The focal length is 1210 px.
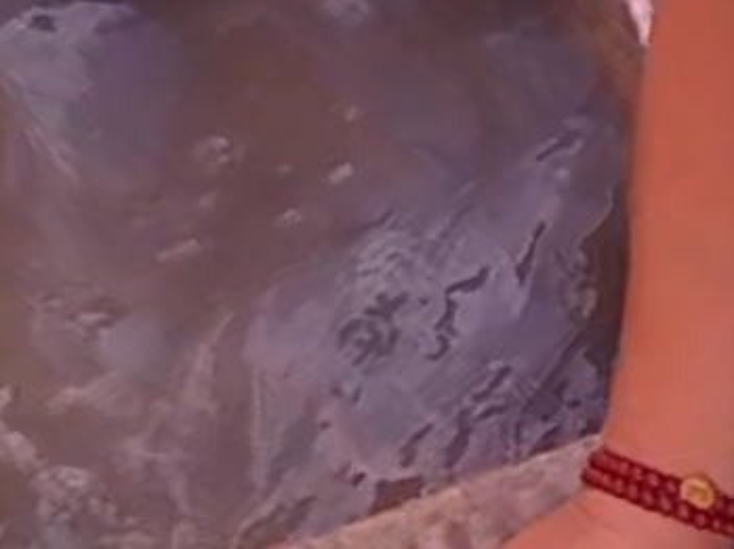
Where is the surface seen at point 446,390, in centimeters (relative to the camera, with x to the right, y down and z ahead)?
(4.0, 5.8, 60.9)

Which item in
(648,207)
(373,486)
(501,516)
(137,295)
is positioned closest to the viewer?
(648,207)

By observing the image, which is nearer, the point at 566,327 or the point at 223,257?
the point at 566,327

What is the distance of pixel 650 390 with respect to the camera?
0.392 metres

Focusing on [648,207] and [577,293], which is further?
[577,293]

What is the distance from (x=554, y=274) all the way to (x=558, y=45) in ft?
0.416

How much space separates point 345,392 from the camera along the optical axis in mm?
610

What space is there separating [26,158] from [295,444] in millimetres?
234

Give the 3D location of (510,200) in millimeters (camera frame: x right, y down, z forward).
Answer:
(75, -39, 633)

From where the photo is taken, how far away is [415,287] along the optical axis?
0.625 meters

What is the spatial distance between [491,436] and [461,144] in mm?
159

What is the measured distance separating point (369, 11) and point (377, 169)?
10.8 centimetres

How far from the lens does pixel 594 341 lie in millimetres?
609

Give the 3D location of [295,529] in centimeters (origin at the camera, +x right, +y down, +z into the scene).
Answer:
(-3.1, 11.8, 58.4)

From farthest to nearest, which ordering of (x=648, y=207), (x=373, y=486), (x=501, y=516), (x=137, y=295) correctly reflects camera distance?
(x=137, y=295) > (x=373, y=486) > (x=501, y=516) > (x=648, y=207)

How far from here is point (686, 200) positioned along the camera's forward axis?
0.369m

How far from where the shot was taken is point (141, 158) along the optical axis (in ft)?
2.303

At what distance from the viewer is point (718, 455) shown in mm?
390

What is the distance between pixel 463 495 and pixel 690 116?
0.659 ft

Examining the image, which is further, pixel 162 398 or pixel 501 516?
pixel 162 398

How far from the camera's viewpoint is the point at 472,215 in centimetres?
63.4

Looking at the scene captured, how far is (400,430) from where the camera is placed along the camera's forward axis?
1.978 feet

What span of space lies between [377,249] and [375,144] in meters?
0.071
